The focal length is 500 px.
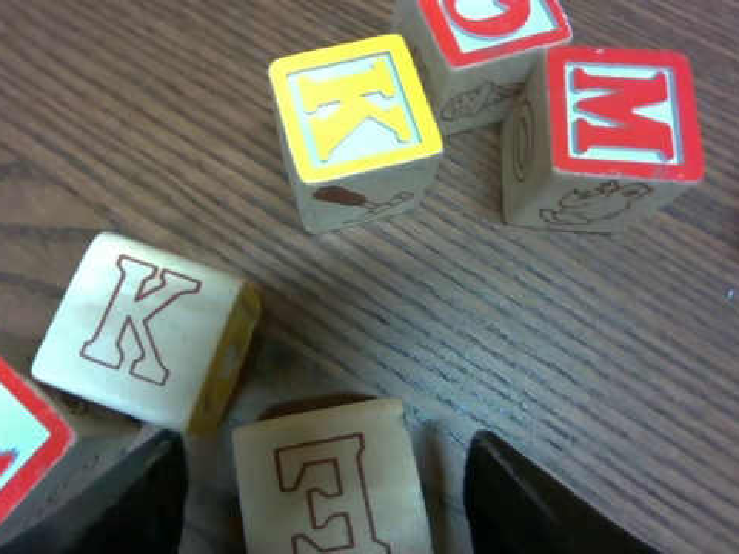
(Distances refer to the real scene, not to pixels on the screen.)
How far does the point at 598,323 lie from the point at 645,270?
1.9 cm

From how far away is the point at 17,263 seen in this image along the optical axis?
0.12 meters

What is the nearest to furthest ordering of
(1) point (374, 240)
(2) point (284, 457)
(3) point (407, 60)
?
(2) point (284, 457) → (3) point (407, 60) → (1) point (374, 240)

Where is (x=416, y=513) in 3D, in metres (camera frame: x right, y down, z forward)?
(0.007, 0.039, 0.082)

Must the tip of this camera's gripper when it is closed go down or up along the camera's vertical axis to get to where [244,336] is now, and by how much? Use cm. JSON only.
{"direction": "up", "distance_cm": 2.2}

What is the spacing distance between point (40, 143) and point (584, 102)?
13.2 centimetres

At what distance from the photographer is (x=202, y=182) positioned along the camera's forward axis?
0.412 ft

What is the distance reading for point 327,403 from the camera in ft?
0.38

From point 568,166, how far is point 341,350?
6.2 centimetres

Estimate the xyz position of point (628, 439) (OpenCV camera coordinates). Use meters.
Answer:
(0.059, 0.037, 0.120)

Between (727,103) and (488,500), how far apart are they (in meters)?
0.13

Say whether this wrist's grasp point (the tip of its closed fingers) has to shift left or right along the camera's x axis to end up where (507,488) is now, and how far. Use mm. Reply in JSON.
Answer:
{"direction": "right", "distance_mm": 30}

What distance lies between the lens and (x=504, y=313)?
0.408 feet

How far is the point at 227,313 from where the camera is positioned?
0.291 ft

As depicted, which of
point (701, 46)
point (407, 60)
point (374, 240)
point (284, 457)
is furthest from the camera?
point (701, 46)

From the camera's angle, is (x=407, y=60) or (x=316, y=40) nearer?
(x=407, y=60)

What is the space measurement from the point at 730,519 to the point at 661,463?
0.057 feet

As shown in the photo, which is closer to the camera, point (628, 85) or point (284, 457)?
point (284, 457)

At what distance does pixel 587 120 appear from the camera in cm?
10.4

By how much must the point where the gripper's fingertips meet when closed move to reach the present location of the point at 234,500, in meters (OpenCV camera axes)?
(-0.021, 0.015, 0.013)

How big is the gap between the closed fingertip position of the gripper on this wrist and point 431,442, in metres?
0.03

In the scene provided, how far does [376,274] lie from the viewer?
12.4cm

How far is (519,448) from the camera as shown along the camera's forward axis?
11.7 cm

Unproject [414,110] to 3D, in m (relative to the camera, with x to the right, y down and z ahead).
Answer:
(0.009, -0.033, 0.101)

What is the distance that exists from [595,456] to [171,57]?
14.8cm

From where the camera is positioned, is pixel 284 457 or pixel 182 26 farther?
pixel 182 26

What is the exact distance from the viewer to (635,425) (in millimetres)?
121
